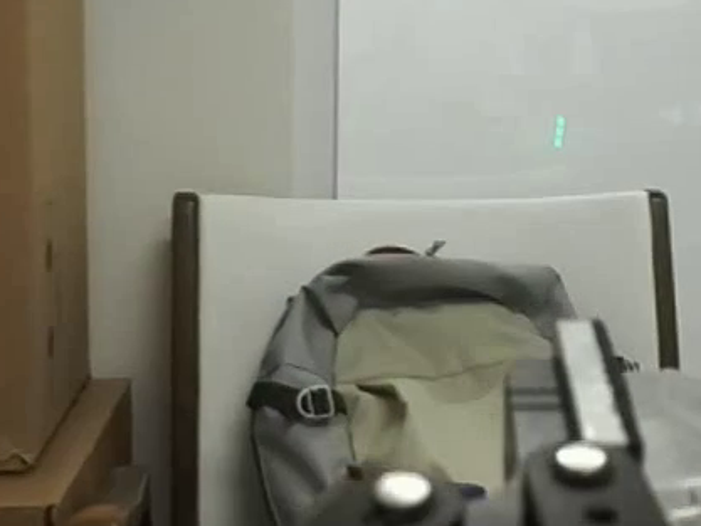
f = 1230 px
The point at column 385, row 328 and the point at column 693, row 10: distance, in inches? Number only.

41.2

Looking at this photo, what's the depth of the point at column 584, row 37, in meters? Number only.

1.866

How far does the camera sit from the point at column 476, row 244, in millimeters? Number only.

1163

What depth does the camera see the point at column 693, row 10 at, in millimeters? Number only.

1871

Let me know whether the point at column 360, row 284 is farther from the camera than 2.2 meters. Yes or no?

no

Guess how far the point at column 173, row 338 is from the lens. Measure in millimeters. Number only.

1121

